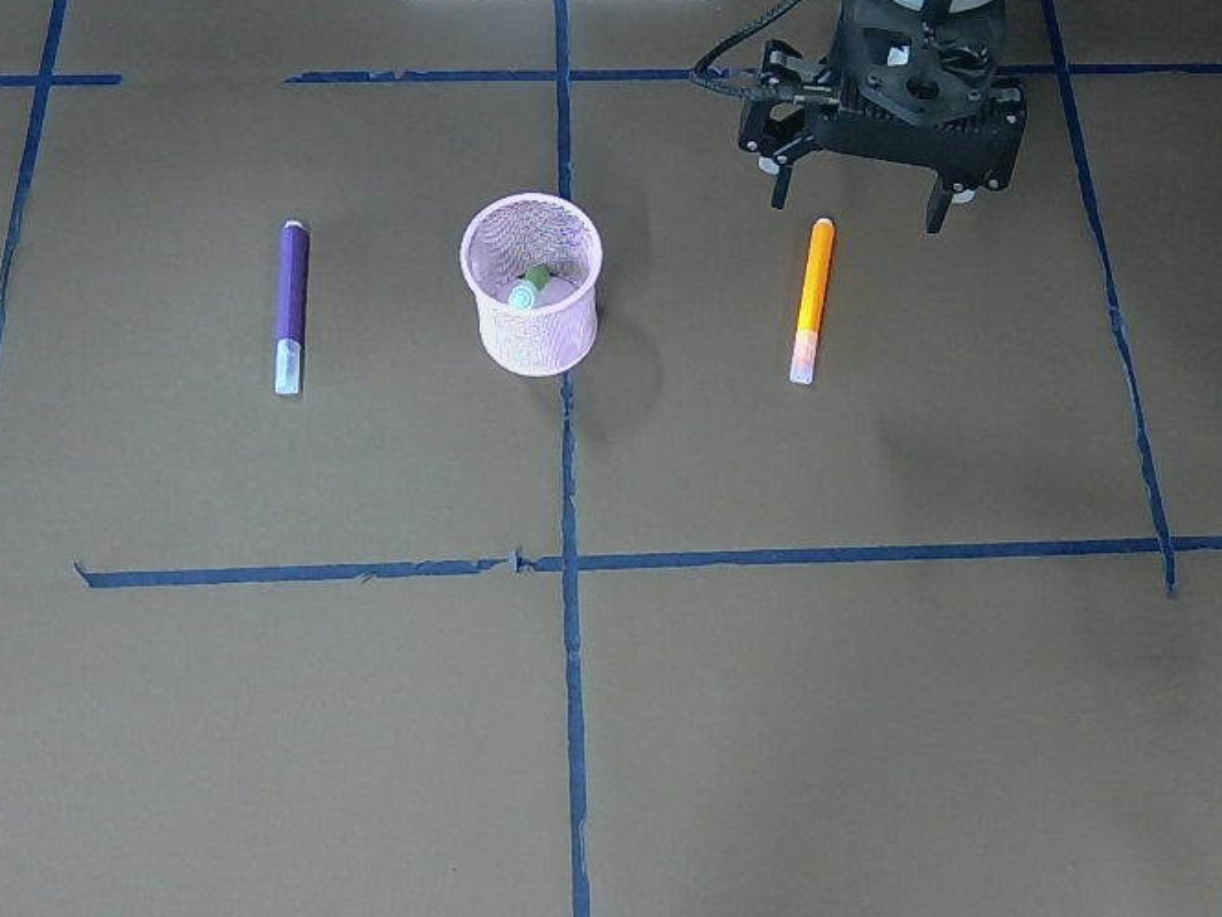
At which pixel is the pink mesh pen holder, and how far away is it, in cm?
(533, 260), 90.1 cm
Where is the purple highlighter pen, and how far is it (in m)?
(293, 283), 0.901 m
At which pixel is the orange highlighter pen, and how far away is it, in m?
(820, 263), 0.927 m
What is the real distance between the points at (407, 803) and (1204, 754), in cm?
50.1
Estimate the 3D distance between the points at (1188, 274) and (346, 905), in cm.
73.0
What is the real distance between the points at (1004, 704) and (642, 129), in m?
0.496
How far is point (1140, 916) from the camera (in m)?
0.757
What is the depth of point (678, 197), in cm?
95.6
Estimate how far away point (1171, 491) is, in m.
0.878
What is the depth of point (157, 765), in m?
0.773
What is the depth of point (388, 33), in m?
1.010
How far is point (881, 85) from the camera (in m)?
0.566
